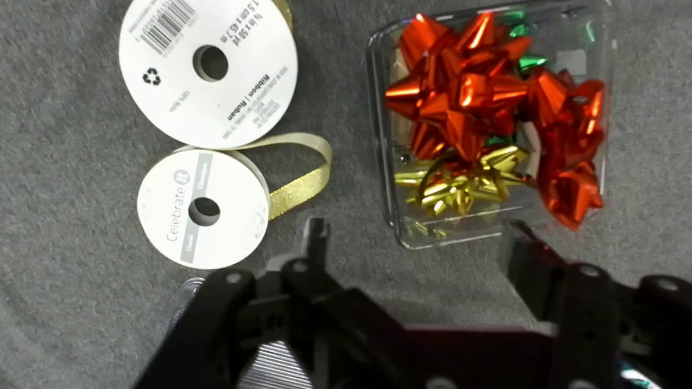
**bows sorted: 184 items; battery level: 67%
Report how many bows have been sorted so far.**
184 items

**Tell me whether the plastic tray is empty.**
No, the plastic tray has shiny bows in it.

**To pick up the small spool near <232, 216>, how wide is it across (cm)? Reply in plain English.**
My estimate is 8.3 centimetres.

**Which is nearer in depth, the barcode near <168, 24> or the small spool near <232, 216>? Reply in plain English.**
That's the barcode.

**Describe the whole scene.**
Two white spools of ribbon lie on a grey surface, with a loop of gold ribbon coming off one of them. To their right, a clear plastic tray holds shiny gift bows in red, gold and green. Dark gripper jaws reach in from the bottom, near a ridged metallic object.

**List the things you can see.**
Two ribbon spools, shiny gift bows, a clear plastic tray, a ridged metallic object, gripper jaws

